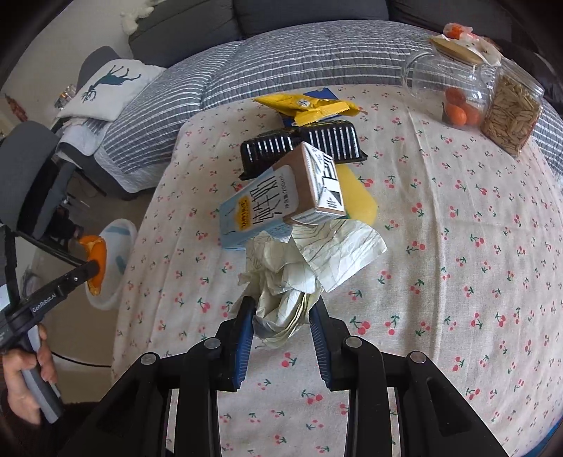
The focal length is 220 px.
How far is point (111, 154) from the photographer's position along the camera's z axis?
1.733 feet

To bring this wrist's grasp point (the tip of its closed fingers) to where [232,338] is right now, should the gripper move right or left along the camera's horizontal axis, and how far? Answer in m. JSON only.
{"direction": "left", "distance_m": 0.021}

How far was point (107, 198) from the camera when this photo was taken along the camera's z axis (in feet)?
3.379

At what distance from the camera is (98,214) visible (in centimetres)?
99.9

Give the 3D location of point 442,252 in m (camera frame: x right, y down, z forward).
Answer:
(0.151, 0.005, 0.165)

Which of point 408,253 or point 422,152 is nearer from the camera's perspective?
point 408,253

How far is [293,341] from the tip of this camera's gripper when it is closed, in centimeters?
6.7

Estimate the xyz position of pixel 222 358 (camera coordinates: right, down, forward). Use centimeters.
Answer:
(-2.3, 4.2, 7.2)

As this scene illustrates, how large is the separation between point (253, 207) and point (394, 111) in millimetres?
267

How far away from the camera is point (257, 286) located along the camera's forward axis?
0.115 metres

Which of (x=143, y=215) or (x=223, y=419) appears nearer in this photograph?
(x=223, y=419)

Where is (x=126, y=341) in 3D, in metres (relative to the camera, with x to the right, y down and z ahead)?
(-0.222, 0.134, 0.228)

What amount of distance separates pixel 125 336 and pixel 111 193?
4.122 ft

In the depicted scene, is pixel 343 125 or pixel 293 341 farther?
pixel 293 341

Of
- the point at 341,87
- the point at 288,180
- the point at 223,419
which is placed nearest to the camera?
the point at 288,180

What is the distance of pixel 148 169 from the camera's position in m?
0.603

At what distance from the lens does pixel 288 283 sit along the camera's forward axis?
0.316ft

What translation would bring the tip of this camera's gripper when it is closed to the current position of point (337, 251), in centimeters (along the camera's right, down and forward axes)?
(2.4, -3.5, -3.3)

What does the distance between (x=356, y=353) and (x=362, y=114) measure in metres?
0.319

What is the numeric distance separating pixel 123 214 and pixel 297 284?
3.768 ft

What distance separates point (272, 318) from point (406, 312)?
0.128m

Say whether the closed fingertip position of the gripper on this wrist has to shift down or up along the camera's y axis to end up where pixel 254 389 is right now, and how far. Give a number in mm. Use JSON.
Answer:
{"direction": "down", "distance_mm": 93}

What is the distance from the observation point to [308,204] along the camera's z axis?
0.124 m

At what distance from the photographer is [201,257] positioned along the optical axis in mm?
240

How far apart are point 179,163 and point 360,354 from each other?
15.58 inches

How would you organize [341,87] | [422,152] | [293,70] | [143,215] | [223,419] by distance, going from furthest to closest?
1. [143,215]
2. [293,70]
3. [341,87]
4. [422,152]
5. [223,419]

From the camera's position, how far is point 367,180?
0.220 meters
